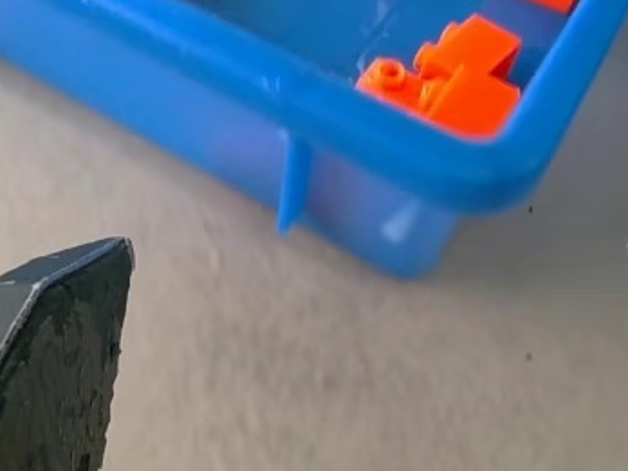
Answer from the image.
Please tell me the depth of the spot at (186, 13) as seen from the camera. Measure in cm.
approximately 14 cm
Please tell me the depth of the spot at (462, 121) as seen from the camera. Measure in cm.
approximately 17 cm
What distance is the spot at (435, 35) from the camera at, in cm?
approximately 24 cm
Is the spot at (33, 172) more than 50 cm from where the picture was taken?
no
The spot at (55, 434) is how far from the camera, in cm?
approximately 7 cm
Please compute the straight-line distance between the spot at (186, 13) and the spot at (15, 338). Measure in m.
approximately 0.09 m
